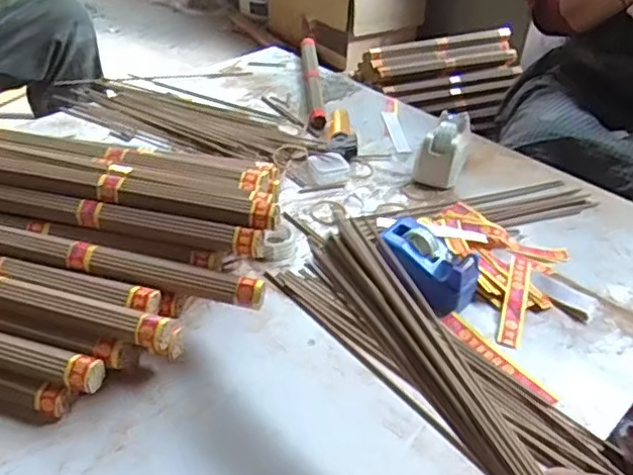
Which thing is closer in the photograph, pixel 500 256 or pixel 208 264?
pixel 208 264

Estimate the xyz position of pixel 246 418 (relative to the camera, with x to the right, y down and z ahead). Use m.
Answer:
(-0.056, 0.145, 0.487)

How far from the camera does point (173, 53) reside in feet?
7.260

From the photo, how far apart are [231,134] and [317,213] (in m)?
0.194

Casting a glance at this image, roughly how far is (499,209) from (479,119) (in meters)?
0.486

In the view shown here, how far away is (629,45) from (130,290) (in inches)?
32.85

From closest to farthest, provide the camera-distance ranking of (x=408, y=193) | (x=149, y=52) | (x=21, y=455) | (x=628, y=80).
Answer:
(x=21, y=455)
(x=408, y=193)
(x=628, y=80)
(x=149, y=52)

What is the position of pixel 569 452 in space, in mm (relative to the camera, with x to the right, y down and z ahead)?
(195, 165, 480)

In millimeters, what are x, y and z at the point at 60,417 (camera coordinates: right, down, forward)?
(-201, 141, 472)

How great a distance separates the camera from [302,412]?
49.3 centimetres

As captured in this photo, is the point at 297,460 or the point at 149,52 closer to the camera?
the point at 297,460

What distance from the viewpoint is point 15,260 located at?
526 mm

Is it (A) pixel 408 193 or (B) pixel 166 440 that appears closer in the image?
(B) pixel 166 440

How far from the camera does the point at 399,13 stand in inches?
79.51

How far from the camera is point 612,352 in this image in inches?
22.50

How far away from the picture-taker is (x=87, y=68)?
111.7 cm

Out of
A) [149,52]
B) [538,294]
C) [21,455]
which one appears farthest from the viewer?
[149,52]

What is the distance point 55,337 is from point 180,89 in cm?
56.8

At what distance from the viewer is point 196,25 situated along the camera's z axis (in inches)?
93.14

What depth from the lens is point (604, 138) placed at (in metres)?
0.859

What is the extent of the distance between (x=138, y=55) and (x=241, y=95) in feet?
4.646

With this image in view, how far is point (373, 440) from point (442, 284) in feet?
0.567

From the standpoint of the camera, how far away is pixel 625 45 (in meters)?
0.950
